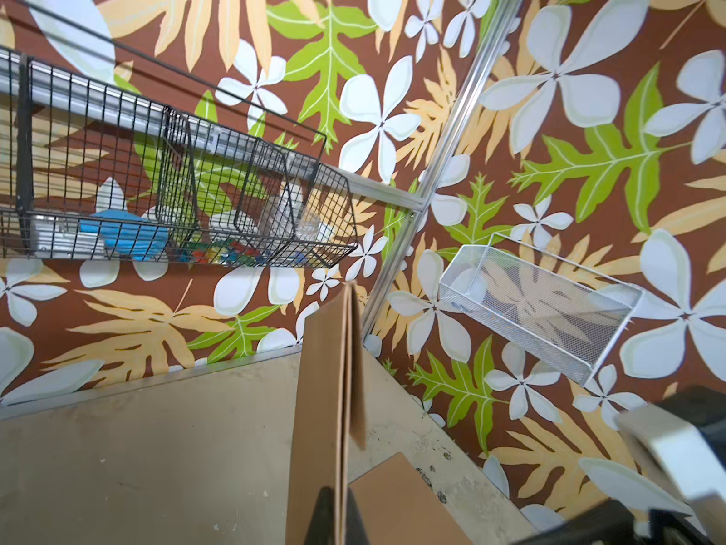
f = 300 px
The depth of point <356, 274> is 0.750m.
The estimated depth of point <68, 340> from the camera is 0.381m.
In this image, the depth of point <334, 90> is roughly 0.467m.
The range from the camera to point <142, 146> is 0.331m.
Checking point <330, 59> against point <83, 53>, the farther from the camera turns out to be point <330, 59>.
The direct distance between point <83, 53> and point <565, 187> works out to 0.704m.
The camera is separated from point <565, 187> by 0.580m.
